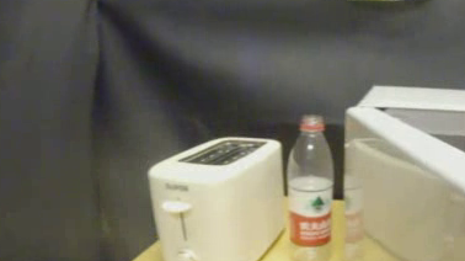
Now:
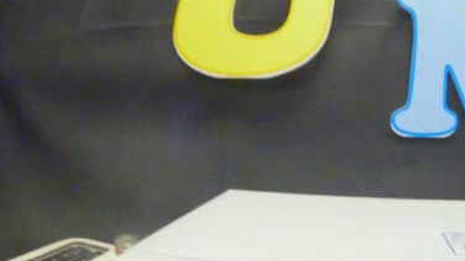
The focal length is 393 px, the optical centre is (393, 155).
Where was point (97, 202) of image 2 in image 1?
[229, 112]
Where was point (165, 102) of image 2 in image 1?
[298, 22]
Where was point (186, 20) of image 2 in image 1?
out of view
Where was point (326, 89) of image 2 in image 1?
[441, 12]
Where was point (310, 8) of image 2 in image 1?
out of view
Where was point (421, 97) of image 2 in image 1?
out of view
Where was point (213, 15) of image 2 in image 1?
out of view
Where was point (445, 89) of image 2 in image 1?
out of view
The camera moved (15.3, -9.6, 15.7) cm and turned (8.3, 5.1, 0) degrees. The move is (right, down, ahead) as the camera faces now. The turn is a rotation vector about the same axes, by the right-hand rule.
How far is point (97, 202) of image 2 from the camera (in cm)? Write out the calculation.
In image 1: (229, 112)
Lens distortion: too large to triangulate
Estimated depth ~ 60.3 cm
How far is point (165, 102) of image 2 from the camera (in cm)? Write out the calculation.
In image 1: (298, 22)
Lens distortion: too large to triangulate
Estimated depth ~ 61.2 cm
